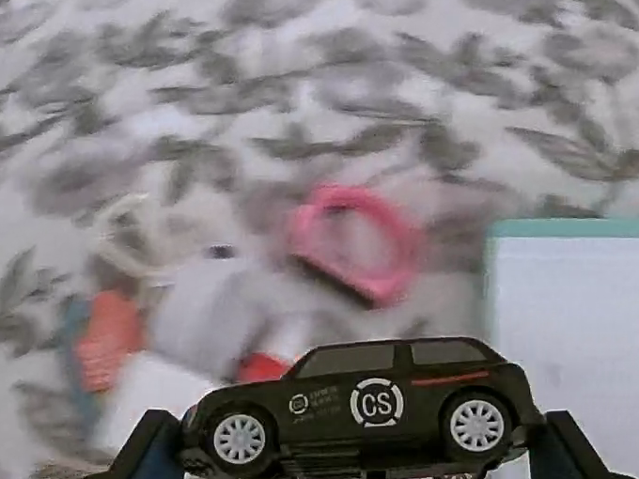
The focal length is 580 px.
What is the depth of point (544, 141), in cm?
30.1
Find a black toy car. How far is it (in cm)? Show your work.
Position in the image: (383, 409)
Edge pixels: (183, 434), (537, 409)
Size in pixels = √((537 - 183)² + (434 - 409)²) = 355 px
Actual size ≈ 6.5 cm
Distance from the camera = focal length · actual size / size in pixels = 580 · 6.5 / 355 = 10.6 cm
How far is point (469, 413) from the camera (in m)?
0.099
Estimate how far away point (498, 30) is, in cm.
33.9
